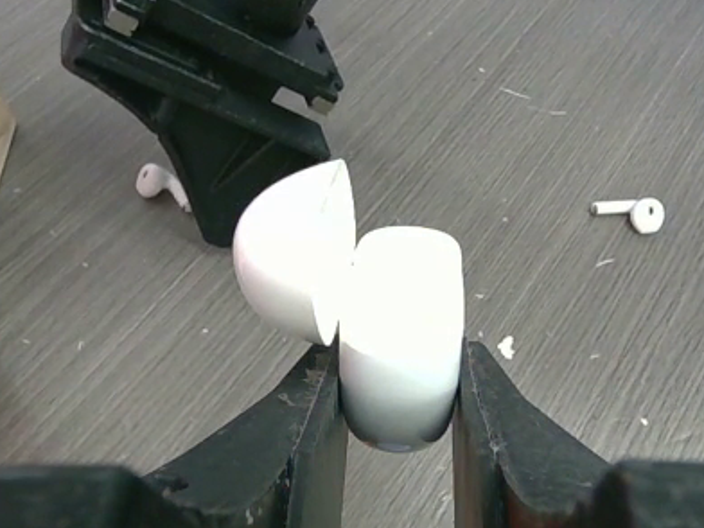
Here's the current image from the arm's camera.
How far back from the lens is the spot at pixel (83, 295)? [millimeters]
327 mm

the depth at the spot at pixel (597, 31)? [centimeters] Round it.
40 cm

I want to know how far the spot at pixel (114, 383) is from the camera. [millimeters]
302 mm

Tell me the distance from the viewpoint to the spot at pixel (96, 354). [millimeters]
310 mm

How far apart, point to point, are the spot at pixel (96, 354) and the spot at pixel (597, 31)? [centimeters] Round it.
32 cm

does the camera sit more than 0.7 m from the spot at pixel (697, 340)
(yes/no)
no

